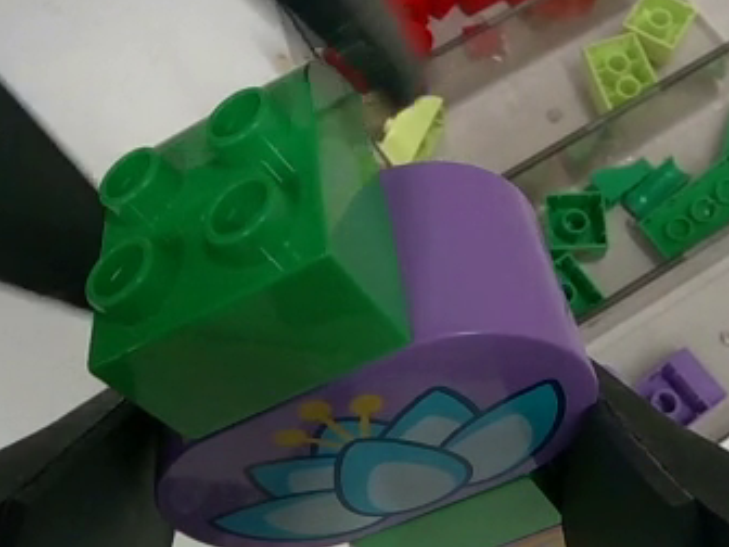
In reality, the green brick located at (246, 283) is 39 mm wide.
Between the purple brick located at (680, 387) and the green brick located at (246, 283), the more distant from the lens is the purple brick.
